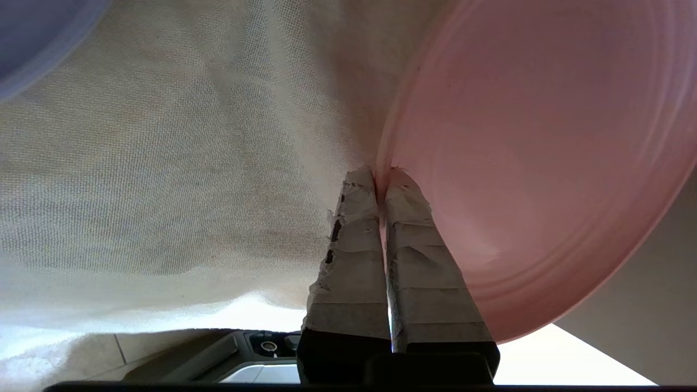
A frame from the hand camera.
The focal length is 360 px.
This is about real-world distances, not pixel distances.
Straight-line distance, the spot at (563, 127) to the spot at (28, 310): 27.6 cm.
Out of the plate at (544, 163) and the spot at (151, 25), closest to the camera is the spot at (151, 25).
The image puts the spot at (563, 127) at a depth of 19.1 cm.
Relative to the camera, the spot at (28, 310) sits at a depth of 15.4 cm.
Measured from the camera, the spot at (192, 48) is 13.0 cm away.
